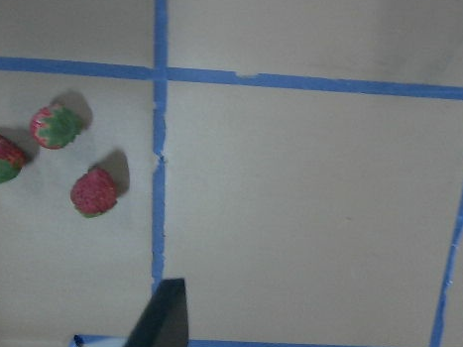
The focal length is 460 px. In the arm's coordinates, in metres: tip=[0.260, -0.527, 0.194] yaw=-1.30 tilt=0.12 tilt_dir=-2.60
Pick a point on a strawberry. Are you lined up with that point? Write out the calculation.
Strawberry: pixel (0, 160)
Spot straight below the gripper: (299, 143)
Offset right in the image ≈ -0.208 m
Offset up in the image ≈ 0.003 m
Image right, in the arm's axes = (cos(yaw), sin(yaw)) = (cos(-1.30), sin(-1.30)) = (0.267, -0.964)
Image up, in the arm's axes = (-sin(yaw), cos(yaw)) = (0.964, 0.267)
Move = offset right · image right + offset up · image up = -0.208 · (0.267, -0.964) + 0.003 · (0.964, 0.267) = (-0.053, 0.201) m
Target = tip + move = (0.260, -0.527) + (-0.053, 0.201) = (0.207, -0.326) m
Length of the move = √((-0.053)² + 0.201²) = 0.208 m
Lined up (within 0.02 m)? 0.208 ≥ 0.02, so no
